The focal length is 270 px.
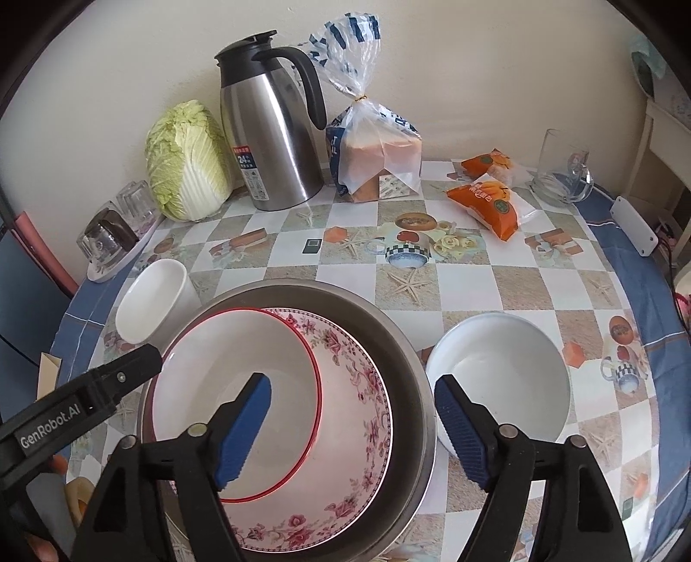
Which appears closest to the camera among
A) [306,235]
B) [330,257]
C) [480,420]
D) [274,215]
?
[480,420]

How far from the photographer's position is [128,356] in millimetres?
103

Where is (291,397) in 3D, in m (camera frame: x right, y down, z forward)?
(-0.045, 0.071, 0.191)

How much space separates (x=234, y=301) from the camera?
0.216 metres

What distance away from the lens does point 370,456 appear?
14.4 centimetres

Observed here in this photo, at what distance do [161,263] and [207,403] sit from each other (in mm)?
199

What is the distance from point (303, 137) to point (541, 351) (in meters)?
0.379

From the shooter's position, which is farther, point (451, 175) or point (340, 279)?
point (451, 175)

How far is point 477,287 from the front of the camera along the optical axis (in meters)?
0.255

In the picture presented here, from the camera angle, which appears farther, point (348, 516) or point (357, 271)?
point (357, 271)

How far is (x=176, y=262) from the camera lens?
10.02 inches

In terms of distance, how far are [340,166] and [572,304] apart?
1.071 feet

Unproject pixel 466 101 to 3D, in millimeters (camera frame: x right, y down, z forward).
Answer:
(197, -344, 318)

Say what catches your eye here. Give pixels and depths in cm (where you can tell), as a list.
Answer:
- floral bowl (346,432): 16.6 cm
- checked tablecloth (518,281): 25.1 cm
- red-rimmed bowl (233,389)
- steel basin (402,342): 17.1 cm
- round white bowl (497,381): 18.6 cm

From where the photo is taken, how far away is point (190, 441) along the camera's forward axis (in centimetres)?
6.4

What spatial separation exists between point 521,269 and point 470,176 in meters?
0.210

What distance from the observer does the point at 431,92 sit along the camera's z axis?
12.57 inches

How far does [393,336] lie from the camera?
0.174m
